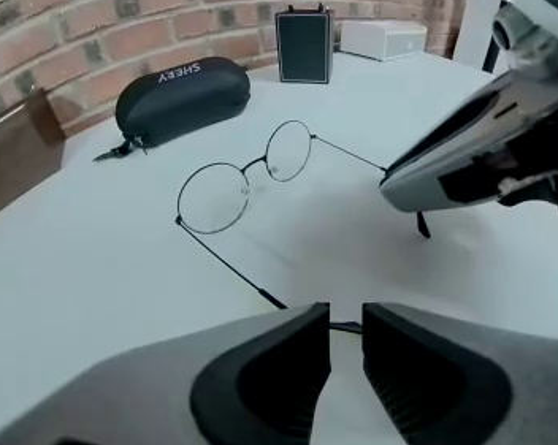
Question: Check which of the spot at pixel x=289, y=167 and the spot at pixel x=492, y=76 is farther from the camera.
Answer: The spot at pixel x=492, y=76.

Question: Distance of the spot at pixel x=530, y=277 from the lens?
Answer: 11.5 centimeters.

Question: Going by depth from the camera, is the spot at pixel x=240, y=46 the nearer one relative to the spot at pixel x=550, y=268?
Answer: No.

